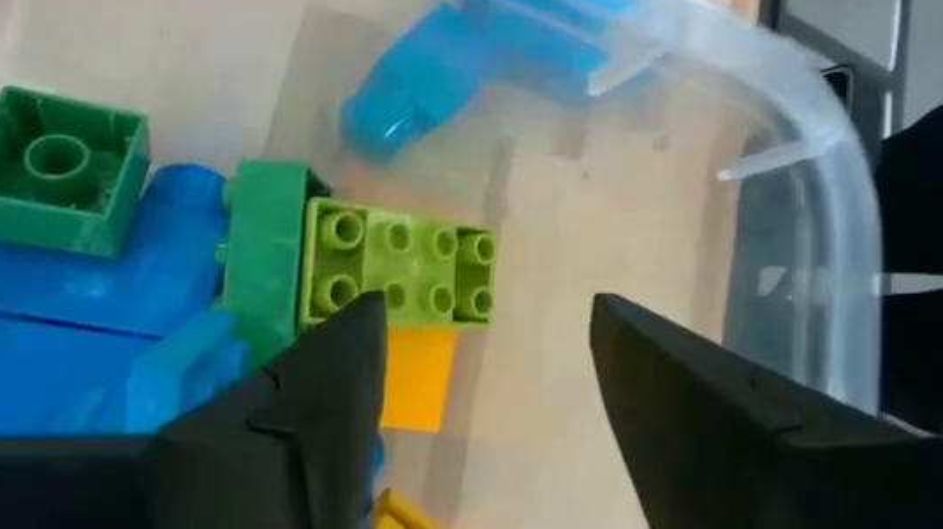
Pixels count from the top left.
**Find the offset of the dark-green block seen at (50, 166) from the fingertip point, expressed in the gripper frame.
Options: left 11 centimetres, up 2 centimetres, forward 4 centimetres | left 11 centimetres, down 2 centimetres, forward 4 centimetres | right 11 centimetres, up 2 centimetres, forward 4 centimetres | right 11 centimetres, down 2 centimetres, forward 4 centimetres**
left 11 centimetres, up 2 centimetres, forward 4 centimetres

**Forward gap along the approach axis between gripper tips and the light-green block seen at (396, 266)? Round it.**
5 centimetres

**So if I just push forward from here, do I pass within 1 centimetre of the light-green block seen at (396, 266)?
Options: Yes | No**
No

